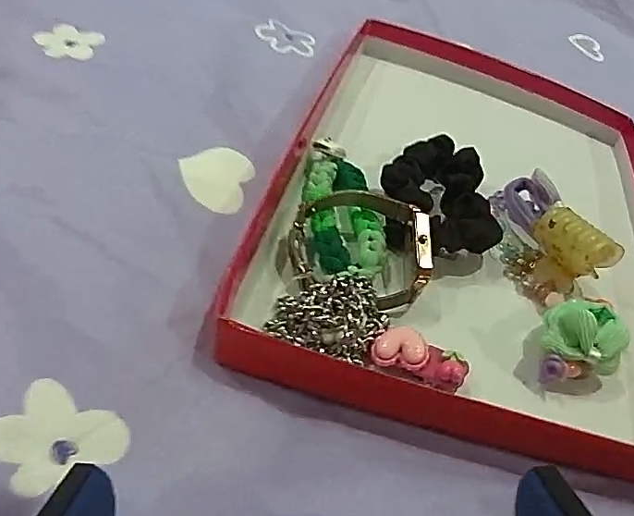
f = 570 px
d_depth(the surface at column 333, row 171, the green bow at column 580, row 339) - 0.07m.
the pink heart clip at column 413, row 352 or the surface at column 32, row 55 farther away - The surface at column 32, row 55.
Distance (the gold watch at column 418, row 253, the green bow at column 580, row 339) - 0.08m.
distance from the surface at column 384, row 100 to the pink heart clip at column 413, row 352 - 0.20m.
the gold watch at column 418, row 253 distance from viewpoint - 0.24m.
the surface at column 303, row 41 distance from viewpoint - 0.37m.
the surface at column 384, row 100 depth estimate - 0.36m.
